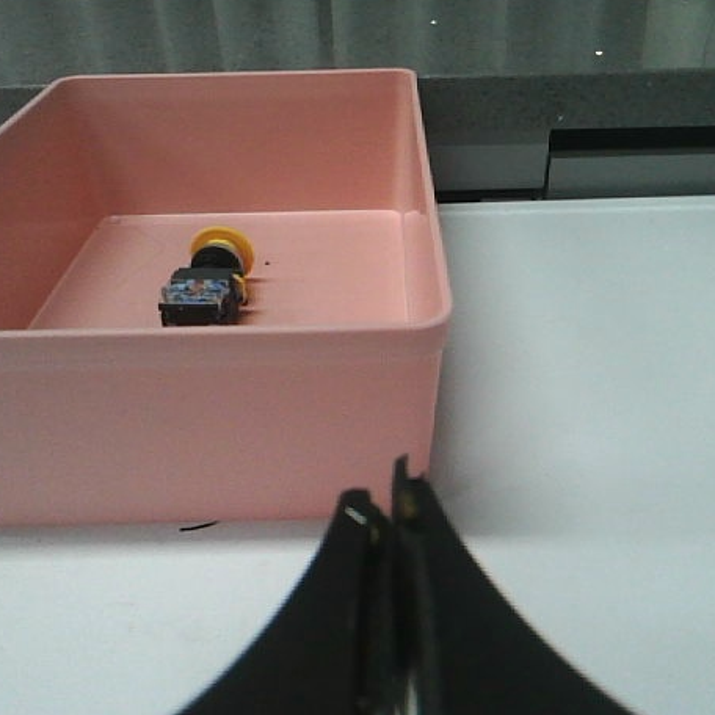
| L/R of the pink bin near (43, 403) w.r.t. gripper | left |
| the pink bin distance to camera (cm) | 27.8 |
